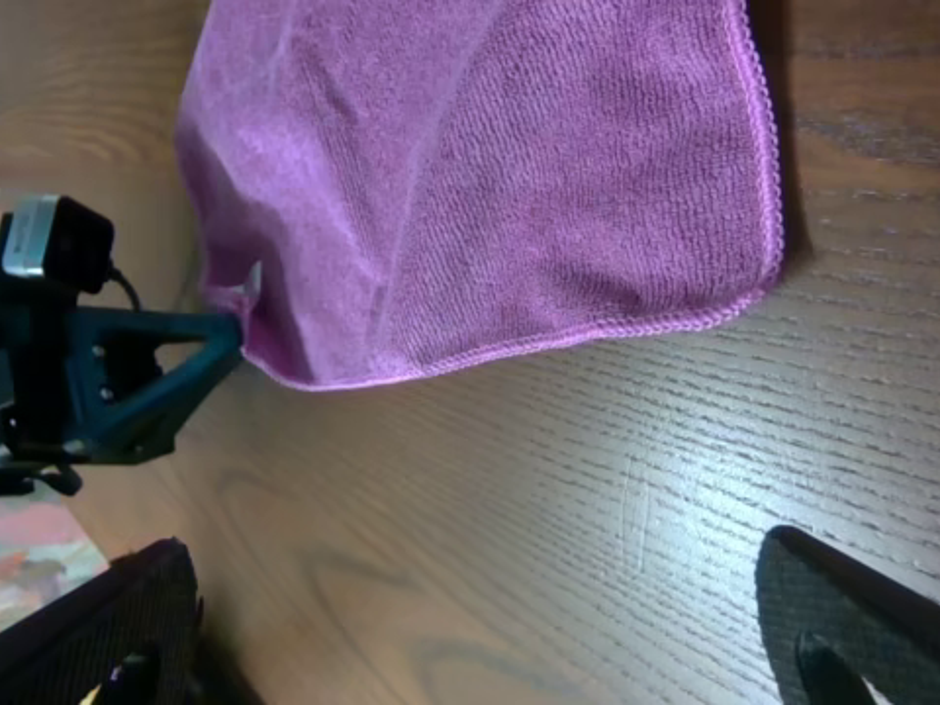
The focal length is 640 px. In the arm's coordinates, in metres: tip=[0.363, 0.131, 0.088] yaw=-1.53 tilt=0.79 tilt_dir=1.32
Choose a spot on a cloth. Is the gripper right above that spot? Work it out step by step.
Cloth: pixel (478, 165)
Going straight down, the gripper lands at: (734, 423)
Offset right in the picture ≈ -0.090 m
Offset up in the picture ≈ 0.068 m
Picture right, in the arm's axes = (cos(yaw), sin(yaw)) = (cos(-1.53), sin(-1.53)) = (0.041, -0.999)
Picture up, in the arm's axes = (-sin(yaw), cos(yaw)) = (0.999, 0.041)
Move = offset right × picture right + offset up × picture up = -0.090 × (0.041, -0.999) + 0.068 × (0.999, 0.041) = (0.064, 0.093) m
Target = tip + move = (0.363, 0.131) + (0.064, 0.093) = (0.427, 0.224) m
Length of the move = √(0.064² + 0.093²) = 0.113 m
Lined up (within 0.02 m)? 0.113 ≥ 0.02, so no
